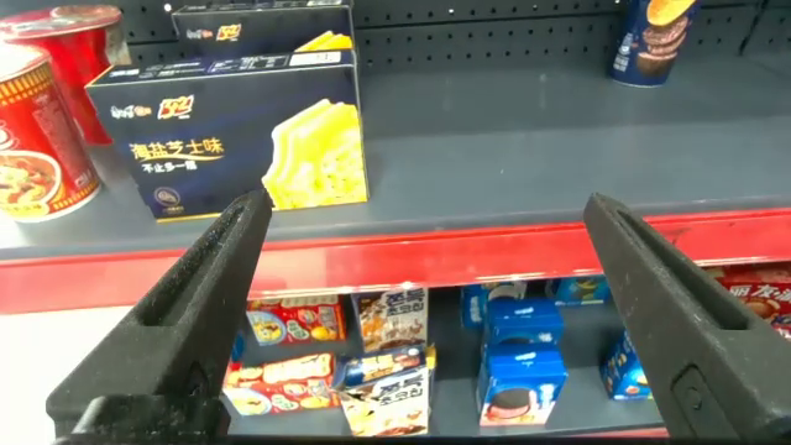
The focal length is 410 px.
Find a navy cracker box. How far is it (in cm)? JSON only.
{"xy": [236, 137], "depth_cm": 26.0}
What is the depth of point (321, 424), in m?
0.576
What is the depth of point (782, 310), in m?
0.620
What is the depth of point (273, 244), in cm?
28.4
